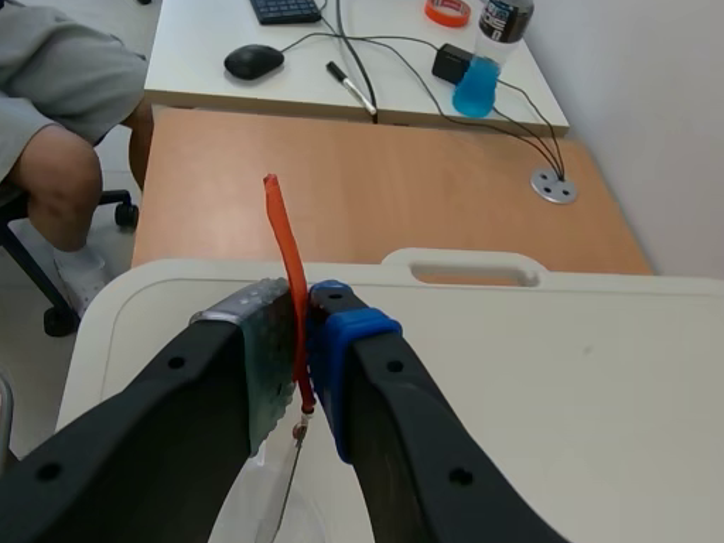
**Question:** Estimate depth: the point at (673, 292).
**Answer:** Around 43.9 cm.

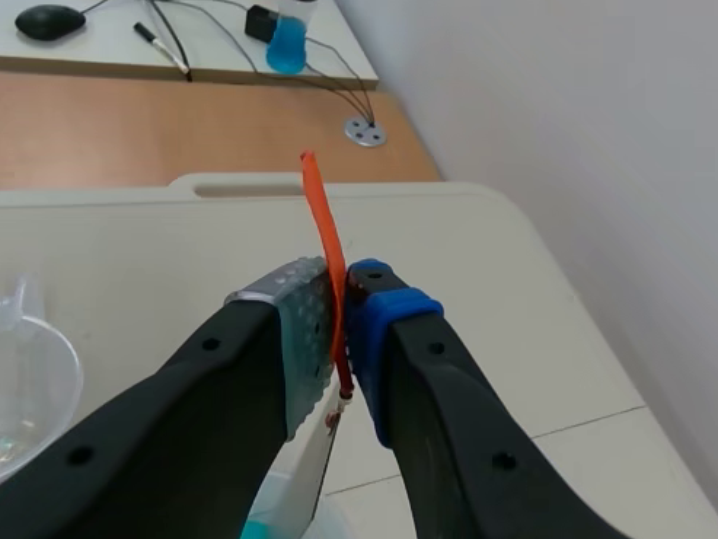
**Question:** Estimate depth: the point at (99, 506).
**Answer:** Around 6.0 cm.

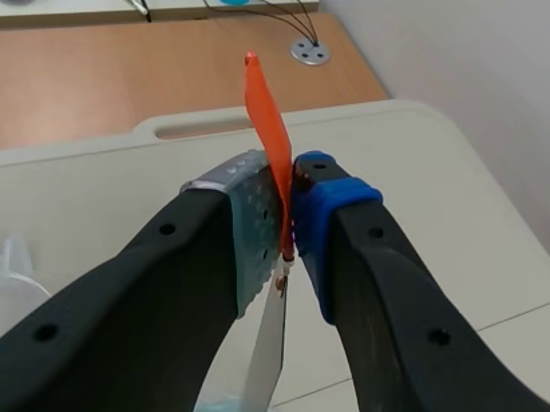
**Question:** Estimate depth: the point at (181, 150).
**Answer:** Around 49.2 cm.

